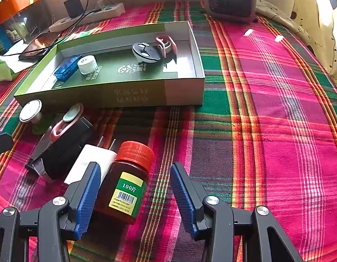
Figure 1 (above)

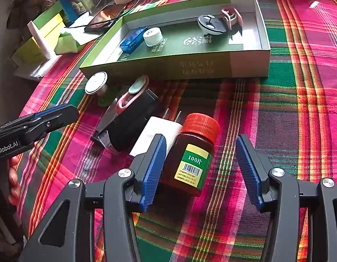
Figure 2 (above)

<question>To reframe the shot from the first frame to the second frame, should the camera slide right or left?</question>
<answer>left</answer>
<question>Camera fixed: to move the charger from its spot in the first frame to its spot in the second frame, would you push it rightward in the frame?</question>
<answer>yes</answer>
